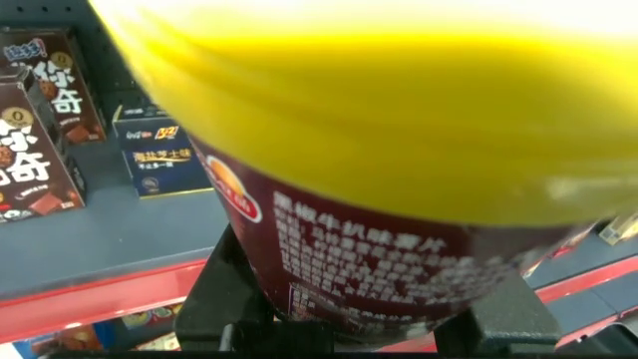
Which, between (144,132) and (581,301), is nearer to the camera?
(144,132)

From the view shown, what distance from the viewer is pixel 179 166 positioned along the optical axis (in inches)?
14.48

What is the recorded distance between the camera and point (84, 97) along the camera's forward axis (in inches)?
16.39

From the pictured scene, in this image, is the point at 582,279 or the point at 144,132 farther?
the point at 582,279

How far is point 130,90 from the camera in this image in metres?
0.472

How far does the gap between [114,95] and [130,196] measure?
0.180 m

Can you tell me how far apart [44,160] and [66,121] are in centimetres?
13.8

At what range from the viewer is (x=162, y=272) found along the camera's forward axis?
322mm

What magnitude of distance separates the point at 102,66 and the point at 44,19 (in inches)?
2.80

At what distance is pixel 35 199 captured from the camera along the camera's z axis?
1.101ft

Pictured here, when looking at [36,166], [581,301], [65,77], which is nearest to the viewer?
[36,166]

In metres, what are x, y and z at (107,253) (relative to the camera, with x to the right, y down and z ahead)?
(-0.208, 0.064, 0.326)

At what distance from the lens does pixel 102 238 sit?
1.108 feet

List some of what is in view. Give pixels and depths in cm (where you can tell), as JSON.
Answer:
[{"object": "shelf", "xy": [110, 234], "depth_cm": 34.3}, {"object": "yellow-lidded chip can", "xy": [379, 248]}]

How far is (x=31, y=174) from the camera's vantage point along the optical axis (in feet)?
1.044

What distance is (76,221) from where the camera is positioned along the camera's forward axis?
1.151 ft

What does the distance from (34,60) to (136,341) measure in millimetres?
494

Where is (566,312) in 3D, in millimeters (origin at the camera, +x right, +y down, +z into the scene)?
(650, 329, 889)
